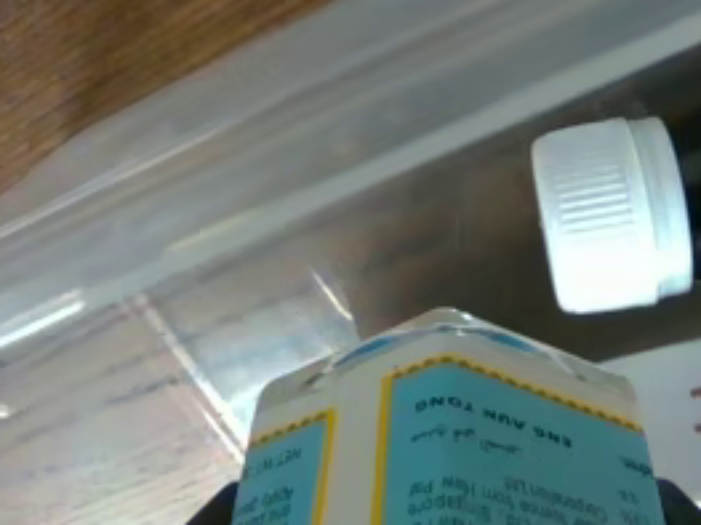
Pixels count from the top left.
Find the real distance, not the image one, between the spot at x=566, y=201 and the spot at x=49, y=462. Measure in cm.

About 14.0 centimeters

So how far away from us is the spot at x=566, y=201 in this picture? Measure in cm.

About 12.7 centimeters

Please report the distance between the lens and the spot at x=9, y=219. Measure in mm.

About 178 millimeters

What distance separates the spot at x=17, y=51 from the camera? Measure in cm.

About 16.1 centimeters

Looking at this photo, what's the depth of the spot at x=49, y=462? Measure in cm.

About 20.9 centimeters

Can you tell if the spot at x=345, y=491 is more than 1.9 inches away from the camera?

Yes

